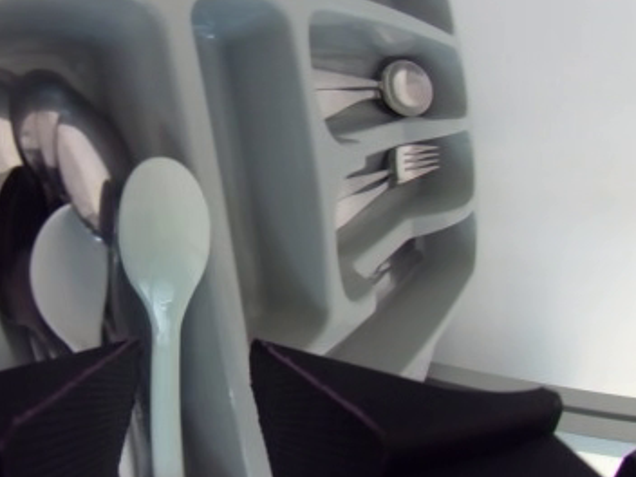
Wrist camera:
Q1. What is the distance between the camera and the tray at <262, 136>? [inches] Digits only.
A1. 5.5

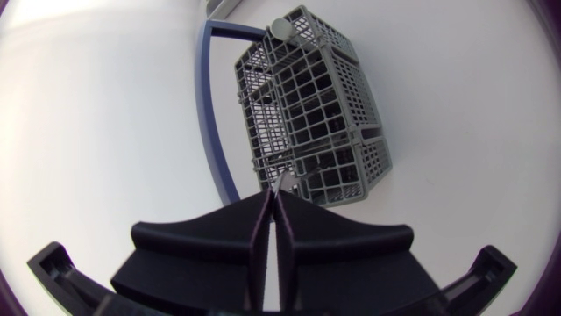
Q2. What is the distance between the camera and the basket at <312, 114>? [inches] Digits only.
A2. 7.8

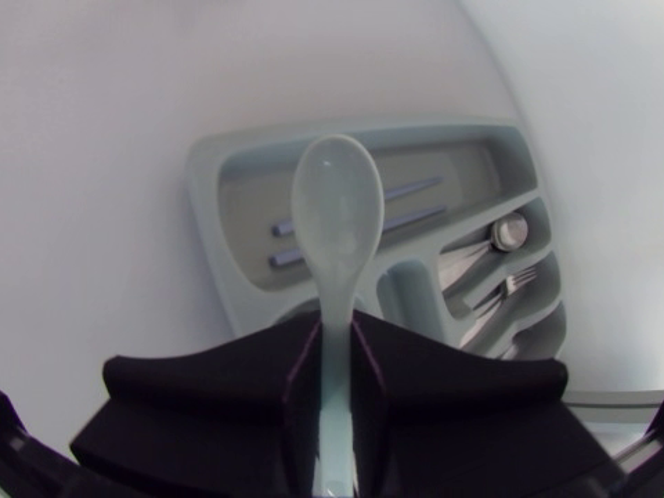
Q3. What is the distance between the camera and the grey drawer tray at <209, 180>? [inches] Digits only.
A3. 5.5

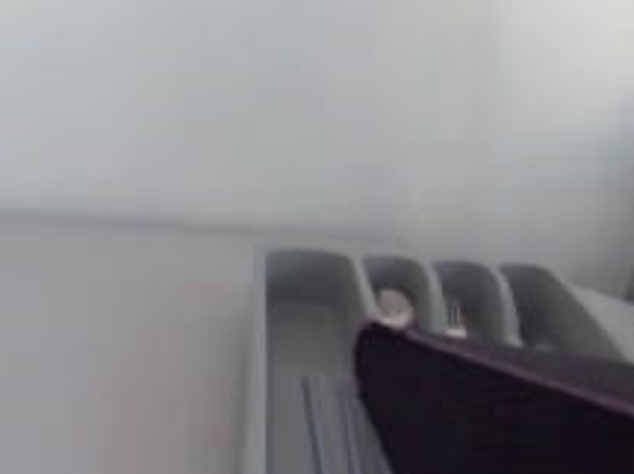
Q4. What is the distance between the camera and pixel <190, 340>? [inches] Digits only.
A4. 20.7

